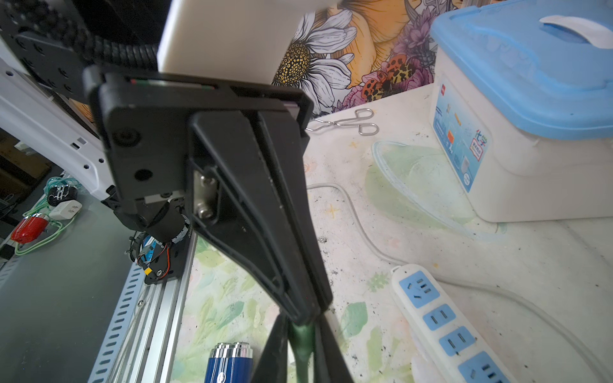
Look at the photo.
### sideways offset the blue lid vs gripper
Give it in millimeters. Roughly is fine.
Approximately 256mm right.

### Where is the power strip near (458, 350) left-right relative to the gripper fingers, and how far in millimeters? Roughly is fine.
It comes to 164mm right.

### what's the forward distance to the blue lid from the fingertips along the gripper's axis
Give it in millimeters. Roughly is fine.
That'd be 202mm.

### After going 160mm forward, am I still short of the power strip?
no

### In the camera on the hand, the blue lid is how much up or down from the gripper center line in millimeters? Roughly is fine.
99mm up in the wrist view.

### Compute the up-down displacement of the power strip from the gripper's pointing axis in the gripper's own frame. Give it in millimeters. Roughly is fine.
Move 143mm down.

